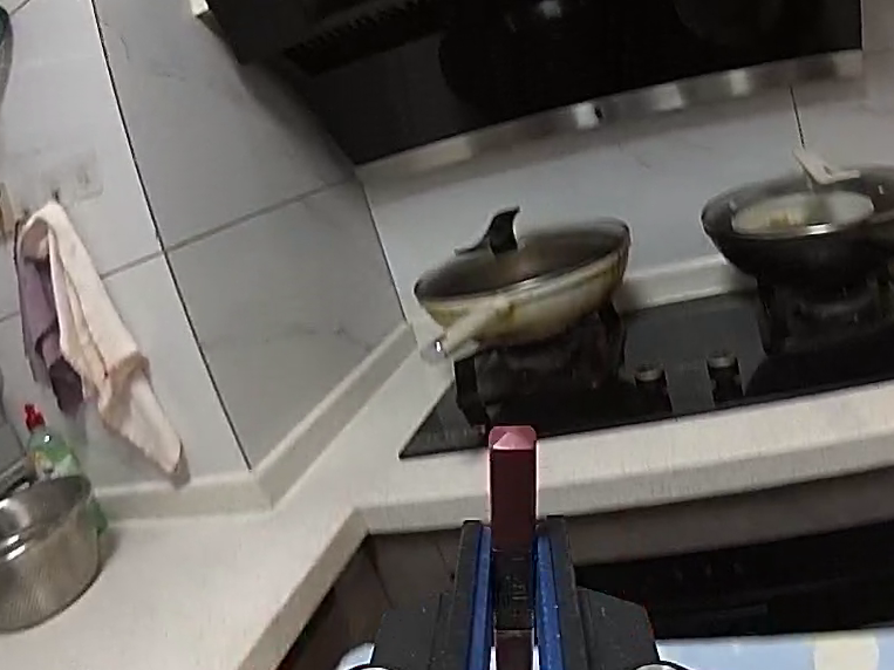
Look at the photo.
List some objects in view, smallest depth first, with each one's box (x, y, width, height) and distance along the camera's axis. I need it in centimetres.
white towel: [18, 200, 165, 274], 80.8 cm
green dish soap bottle: [25, 403, 84, 131], 91.4 cm
stainless steel pot: [414, 208, 216, 154], 93.8 cm

